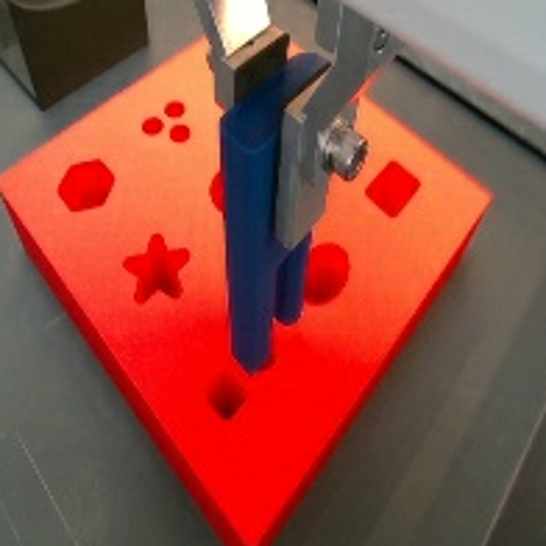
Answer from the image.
[INFO] closer: the point at (9,511) or the point at (227,221): the point at (227,221)
[INFO] est. distance the point at (377,391) to the point at (461,176): 0.122 m
[INFO] range delta the point at (508,215) minus the point at (330,536): 0.124 m
[INFO] the point at (282,115) camera depth: 0.128 m
[INFO] estimated depth of the point at (377,391): 0.276 m
[INFO] straight-line distance the point at (9,511) to the point at (330,536): 0.173 m
[INFO] camera depth of the point at (461,176): 0.299 m
[INFO] dist the point at (508,215) to the point at (282,115): 0.294 m
